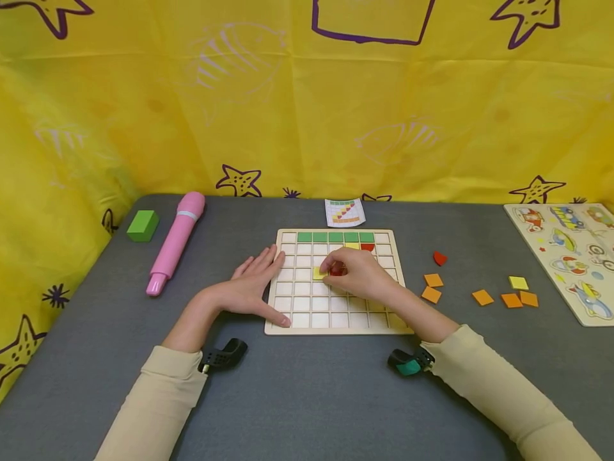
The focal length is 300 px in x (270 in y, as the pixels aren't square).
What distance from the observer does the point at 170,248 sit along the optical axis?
521mm

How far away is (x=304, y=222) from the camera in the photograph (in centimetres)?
59.4

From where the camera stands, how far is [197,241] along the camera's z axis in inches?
22.56

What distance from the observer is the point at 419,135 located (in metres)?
0.502

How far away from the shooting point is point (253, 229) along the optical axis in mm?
586

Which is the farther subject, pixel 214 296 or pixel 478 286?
pixel 478 286

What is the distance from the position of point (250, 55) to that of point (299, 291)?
15.93 inches

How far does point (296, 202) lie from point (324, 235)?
0.378 ft

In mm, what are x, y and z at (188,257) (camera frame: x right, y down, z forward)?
(-209, 54, 545)

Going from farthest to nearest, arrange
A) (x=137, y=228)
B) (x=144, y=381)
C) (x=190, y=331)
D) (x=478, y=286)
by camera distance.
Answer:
(x=137, y=228), (x=478, y=286), (x=190, y=331), (x=144, y=381)

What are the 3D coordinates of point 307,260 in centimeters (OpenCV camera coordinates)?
(0.1, 6.0, 53.0)

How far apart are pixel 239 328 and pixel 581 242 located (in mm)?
655

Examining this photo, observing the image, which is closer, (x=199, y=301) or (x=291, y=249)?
(x=199, y=301)

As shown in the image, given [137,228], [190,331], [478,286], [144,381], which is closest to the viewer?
[144,381]

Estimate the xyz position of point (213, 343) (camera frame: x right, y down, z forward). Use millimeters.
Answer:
(-131, 178, 433)

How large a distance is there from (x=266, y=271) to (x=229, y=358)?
153 mm

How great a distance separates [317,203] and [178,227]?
270 millimetres

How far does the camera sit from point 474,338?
350 millimetres

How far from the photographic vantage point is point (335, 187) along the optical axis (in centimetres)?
62.4

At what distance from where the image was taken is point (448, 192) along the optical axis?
619 millimetres

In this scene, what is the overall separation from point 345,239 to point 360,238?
0.100 ft

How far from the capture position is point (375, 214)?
60.8cm

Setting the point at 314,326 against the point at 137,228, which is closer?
the point at 314,326
